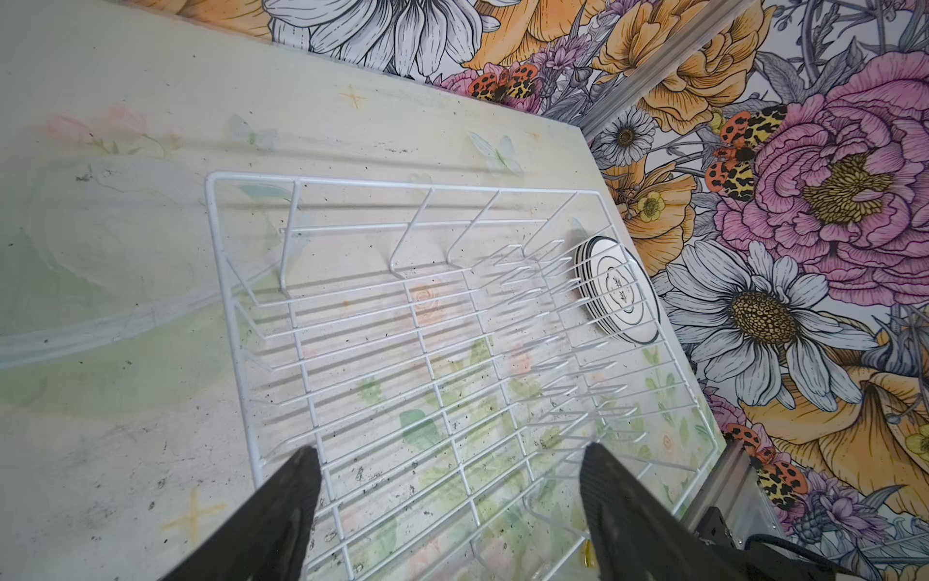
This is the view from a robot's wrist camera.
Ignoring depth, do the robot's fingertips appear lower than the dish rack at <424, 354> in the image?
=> Yes
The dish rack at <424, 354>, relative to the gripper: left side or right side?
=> Left
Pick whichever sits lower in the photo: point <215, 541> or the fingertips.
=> Point <215, 541>
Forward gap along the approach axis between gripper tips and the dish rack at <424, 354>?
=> 21.6 cm
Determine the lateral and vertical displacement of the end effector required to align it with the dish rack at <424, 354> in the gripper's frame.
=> 2.7 cm left, 13.4 cm down
